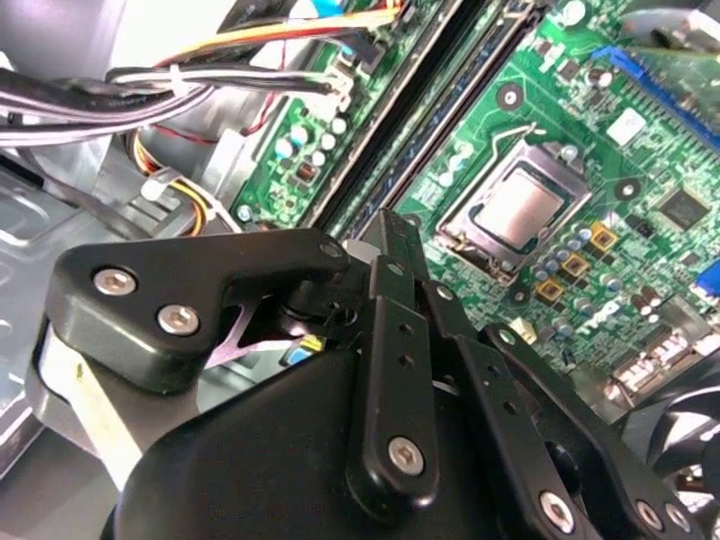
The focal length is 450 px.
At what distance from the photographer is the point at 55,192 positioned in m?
0.24

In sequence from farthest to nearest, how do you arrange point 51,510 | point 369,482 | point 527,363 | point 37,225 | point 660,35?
point 37,225 → point 51,510 → point 660,35 → point 527,363 → point 369,482

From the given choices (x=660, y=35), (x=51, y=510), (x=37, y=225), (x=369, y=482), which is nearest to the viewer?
(x=369, y=482)

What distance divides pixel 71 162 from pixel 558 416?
7.69 inches

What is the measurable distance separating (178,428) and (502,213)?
18.8cm

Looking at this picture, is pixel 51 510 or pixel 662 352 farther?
pixel 662 352

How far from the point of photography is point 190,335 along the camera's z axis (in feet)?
0.24

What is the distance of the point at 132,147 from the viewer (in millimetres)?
188

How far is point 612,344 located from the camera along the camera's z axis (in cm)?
25.9

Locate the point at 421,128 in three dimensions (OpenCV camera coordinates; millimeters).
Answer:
(28, -62, 201)

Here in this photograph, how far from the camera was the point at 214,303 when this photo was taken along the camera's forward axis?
3.21 inches

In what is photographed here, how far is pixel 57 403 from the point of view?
3.21 inches

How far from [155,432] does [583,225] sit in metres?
0.21

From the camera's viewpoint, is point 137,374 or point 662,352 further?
point 662,352

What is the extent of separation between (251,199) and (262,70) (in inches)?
3.30

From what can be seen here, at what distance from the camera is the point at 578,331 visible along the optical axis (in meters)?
0.26

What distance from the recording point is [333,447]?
2.73 inches

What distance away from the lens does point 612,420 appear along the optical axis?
24.4cm

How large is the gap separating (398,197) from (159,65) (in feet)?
0.38

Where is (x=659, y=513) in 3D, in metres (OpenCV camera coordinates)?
(0.057, 0.046, 0.083)

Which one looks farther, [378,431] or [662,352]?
[662,352]

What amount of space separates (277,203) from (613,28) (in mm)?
167

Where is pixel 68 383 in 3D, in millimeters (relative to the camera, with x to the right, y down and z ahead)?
(-50, 20, 76)
